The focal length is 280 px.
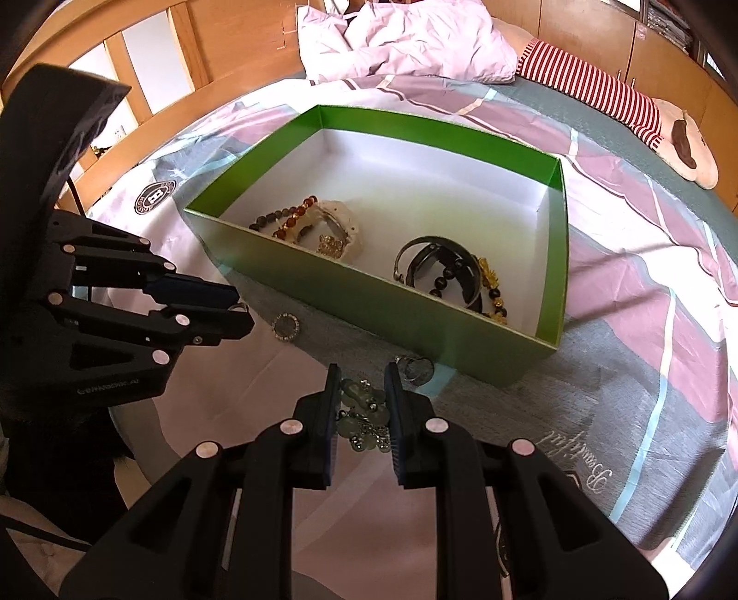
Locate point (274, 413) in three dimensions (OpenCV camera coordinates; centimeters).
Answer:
(-6.1, 7.7, 17.6)

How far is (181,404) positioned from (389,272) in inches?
7.85

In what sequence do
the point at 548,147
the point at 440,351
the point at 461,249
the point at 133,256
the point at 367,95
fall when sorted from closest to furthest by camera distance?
the point at 133,256, the point at 440,351, the point at 461,249, the point at 548,147, the point at 367,95

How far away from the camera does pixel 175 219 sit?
0.966ft

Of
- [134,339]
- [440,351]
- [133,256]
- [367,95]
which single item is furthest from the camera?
[367,95]

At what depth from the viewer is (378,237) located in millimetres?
250

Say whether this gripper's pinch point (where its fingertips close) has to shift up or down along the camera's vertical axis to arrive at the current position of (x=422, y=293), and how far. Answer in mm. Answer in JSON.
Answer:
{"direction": "up", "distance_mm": 40}

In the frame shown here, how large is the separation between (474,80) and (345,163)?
493mm

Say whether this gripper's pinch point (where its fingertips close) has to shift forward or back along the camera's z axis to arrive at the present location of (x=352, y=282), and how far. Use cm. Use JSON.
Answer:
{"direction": "forward", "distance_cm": 2.4}

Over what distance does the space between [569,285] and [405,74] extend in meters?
0.566

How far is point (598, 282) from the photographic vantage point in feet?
0.661

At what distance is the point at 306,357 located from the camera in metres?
0.197

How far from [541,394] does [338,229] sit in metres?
0.200

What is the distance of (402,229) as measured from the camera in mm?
253

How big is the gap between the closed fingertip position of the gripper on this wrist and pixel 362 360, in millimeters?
64

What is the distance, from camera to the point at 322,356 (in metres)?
0.197

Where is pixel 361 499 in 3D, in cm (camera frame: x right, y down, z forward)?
(-0.2, 12.1, 14.3)

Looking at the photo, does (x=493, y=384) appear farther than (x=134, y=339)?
Yes

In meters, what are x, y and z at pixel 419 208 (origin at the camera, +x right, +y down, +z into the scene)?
(0.055, -0.090, 0.265)

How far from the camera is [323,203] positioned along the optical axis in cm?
22.3

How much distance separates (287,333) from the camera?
207 mm

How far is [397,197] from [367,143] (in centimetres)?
8.5

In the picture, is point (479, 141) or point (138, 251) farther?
point (479, 141)

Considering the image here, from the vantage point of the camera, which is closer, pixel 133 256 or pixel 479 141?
pixel 133 256

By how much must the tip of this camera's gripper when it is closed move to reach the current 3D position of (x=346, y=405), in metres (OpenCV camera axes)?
(-0.008, 0.007, -0.017)

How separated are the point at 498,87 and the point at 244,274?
738 millimetres

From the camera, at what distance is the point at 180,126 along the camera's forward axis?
0.423 m
